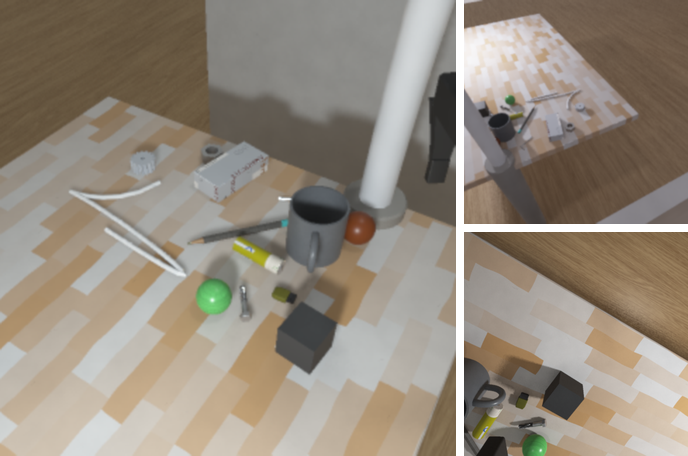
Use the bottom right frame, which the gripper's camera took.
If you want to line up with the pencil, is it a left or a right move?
left
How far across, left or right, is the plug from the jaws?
left: 0.126 m
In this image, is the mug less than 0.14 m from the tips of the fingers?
no
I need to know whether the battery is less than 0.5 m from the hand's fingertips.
yes
